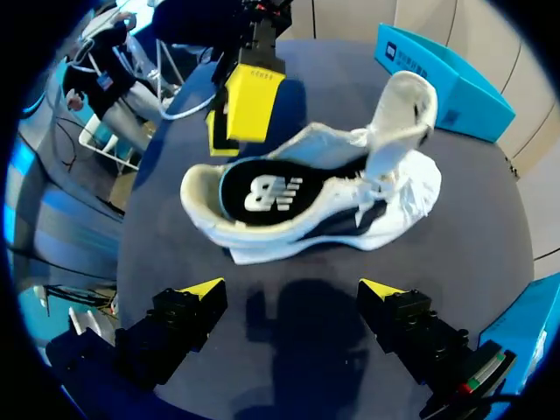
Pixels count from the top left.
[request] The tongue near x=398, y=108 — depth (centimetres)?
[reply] ~9.5cm
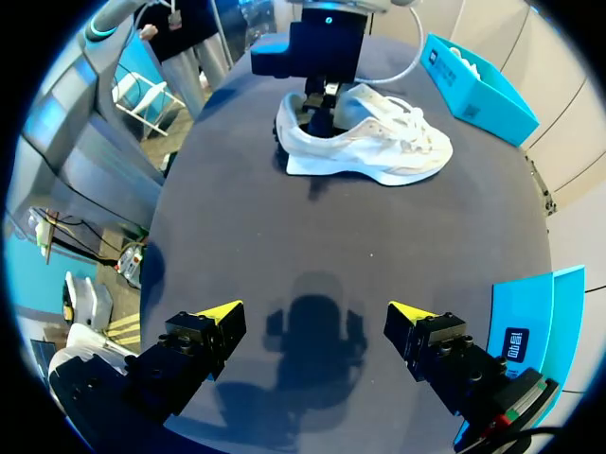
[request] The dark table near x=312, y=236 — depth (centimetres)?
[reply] ~27.9cm
